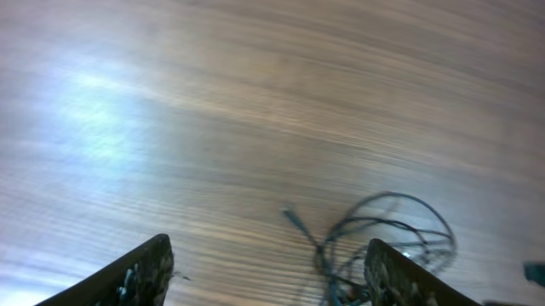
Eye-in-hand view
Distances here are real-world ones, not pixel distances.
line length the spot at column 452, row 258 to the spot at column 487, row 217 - 8.8 cm.
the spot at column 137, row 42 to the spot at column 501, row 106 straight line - 55.6 cm.
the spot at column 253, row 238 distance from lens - 34.6 cm.
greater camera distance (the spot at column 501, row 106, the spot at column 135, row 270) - The spot at column 501, row 106.
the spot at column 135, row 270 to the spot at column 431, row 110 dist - 45.4 cm.
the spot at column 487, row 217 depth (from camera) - 41.4 cm.
